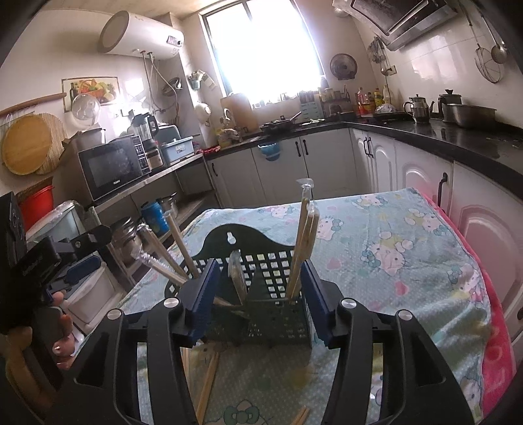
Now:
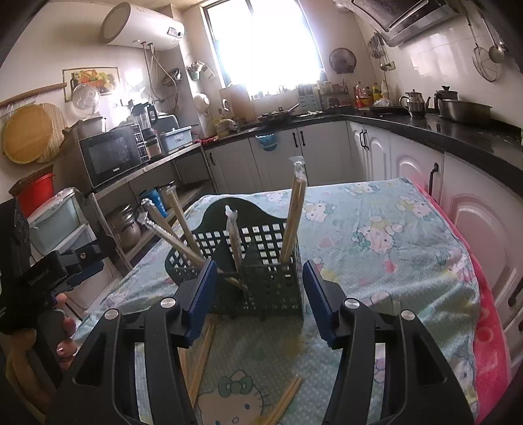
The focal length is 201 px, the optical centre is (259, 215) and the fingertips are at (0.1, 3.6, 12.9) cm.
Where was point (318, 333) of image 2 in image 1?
[327, 361]
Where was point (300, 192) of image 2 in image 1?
[312, 227]
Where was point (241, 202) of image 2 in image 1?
[244, 229]
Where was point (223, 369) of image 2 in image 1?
[228, 399]
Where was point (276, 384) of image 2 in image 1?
[283, 414]
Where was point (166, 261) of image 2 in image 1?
[166, 289]
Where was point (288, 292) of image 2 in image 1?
[294, 319]
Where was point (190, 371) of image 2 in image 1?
[195, 398]
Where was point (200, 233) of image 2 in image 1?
[201, 259]
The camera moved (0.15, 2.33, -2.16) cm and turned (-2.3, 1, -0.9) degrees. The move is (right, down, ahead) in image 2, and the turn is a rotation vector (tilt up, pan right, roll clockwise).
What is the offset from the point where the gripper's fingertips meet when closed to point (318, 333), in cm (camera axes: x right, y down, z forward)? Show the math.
Match in image 1: (327, 361)
Lens distortion: too large to triangulate
Depth ≈ 21.7 cm
Right of the camera ≈ 7.5 cm
Down from the camera ≈ 15.1 cm
Offset = (right, down, depth) - fingertips = (7.5, 15.1, 21.7) - (0.1, 3.6, 12.9) = (7.4, 11.5, 8.8) cm
Between the fingers? no
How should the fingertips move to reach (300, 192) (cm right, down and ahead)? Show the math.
Match in image 1: (312, 227)
Lens distortion: small
With the camera's turn undone = (312, 227) rotated by (2.3, -1, 0.9) degrees = (308, 220)
Shift in y = 220 - 192 = 28 px
Pixels from centre = 220 - 215 = 5 px
Depth = (focal length × move down - pixels from centre × move ahead) / shift = (201 × 2.33 - 5 × (-2.16)) / 28 = (468.33 - (-10.8)) / 28 = 479.13 / 28 = 17.1 cm
Right of the camera = (x - centre x) × depth / focal length = (300 - 259) × 17.1 / 201 = 3.5 cm
Down from the camera = (y - centre y) × depth / focal length = (192 - 215) × 17.1 / 201 = -2.0 cm
Offset = (right, down, depth) - fingertips = (3.5, -2.0, 17.1) - (0.1, 3.6, 12.9) = (3.4, -5.6, 4.2) cm
Between the fingers? no
